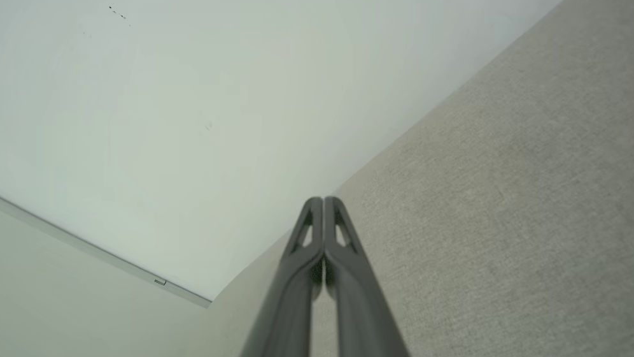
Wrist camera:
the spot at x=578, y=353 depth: 15 cm
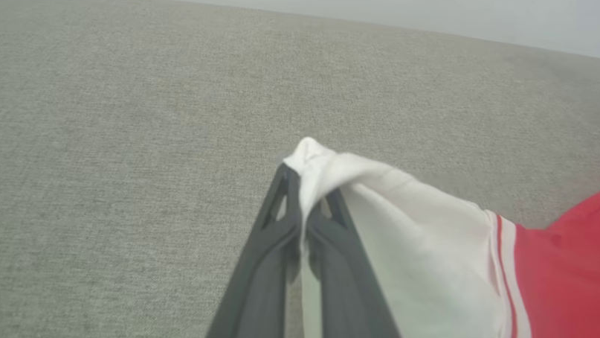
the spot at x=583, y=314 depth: 19 cm
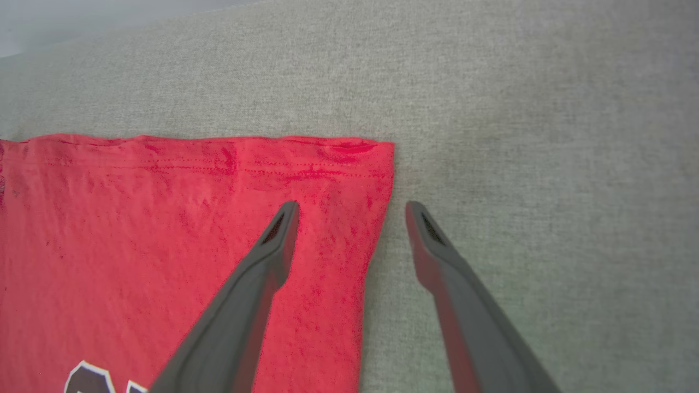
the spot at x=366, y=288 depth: 14 cm
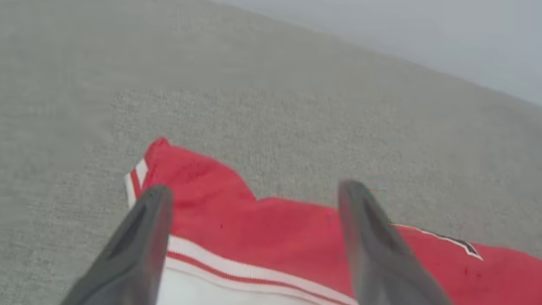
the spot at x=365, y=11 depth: 64 cm
